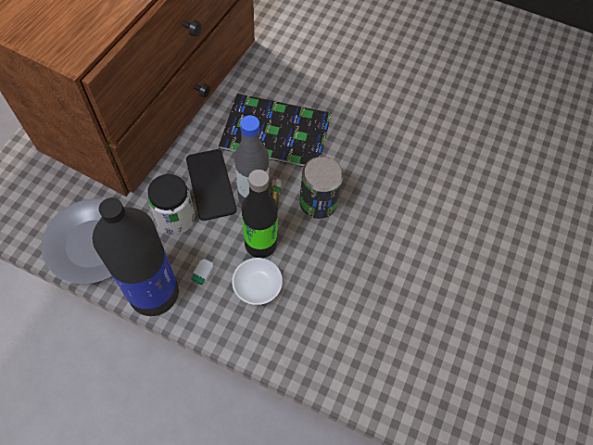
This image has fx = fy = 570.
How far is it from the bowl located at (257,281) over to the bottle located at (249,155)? 23.0 cm
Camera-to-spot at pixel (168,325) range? 98.9 cm
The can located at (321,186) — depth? 100.3 cm
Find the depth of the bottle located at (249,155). 95.7 cm
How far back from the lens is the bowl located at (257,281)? 103.0 cm
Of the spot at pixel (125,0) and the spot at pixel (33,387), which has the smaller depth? The spot at pixel (125,0)
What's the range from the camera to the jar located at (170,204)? 97.7 cm
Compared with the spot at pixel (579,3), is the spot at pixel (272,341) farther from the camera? No
